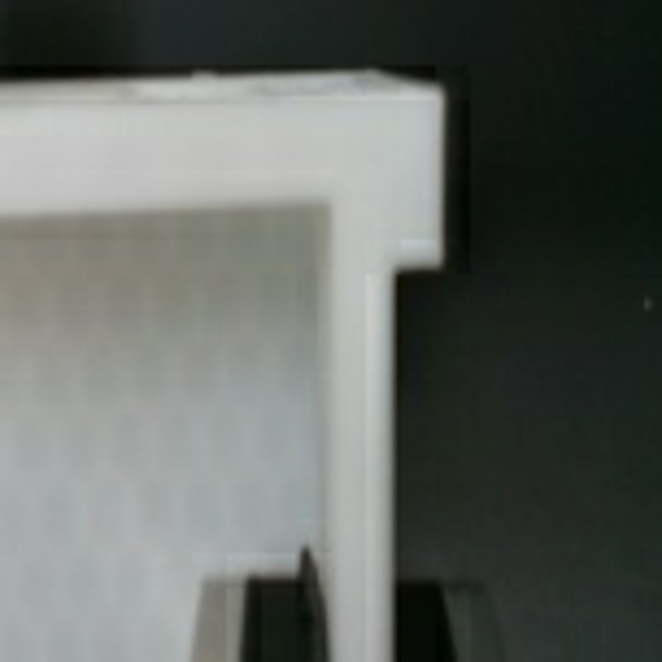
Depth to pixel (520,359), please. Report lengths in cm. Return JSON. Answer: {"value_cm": 11.1}
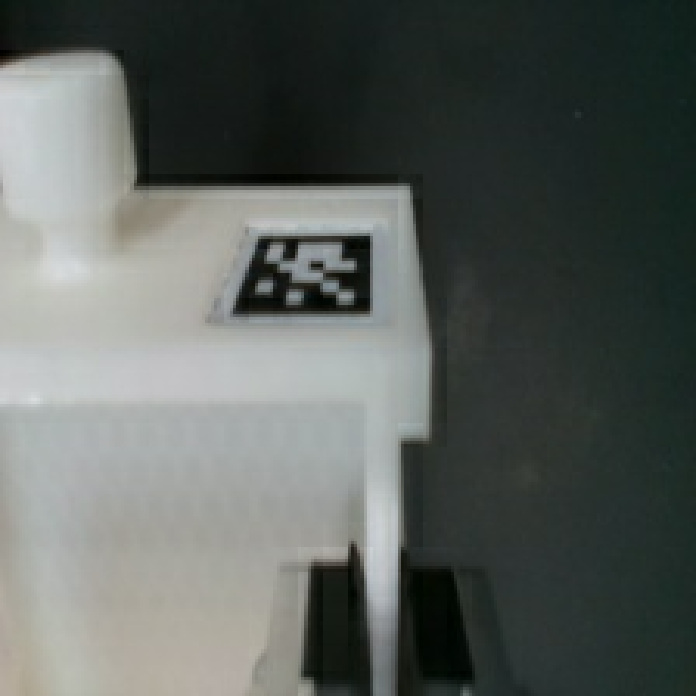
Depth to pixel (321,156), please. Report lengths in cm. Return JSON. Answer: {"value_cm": 14.7}
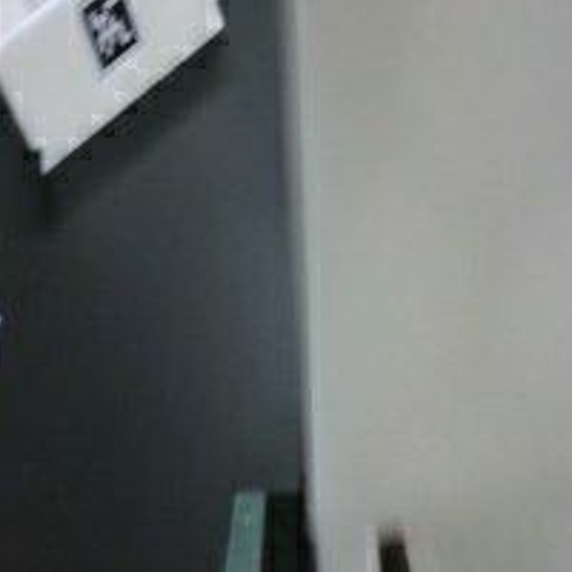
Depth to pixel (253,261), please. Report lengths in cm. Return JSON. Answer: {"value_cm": 19.0}
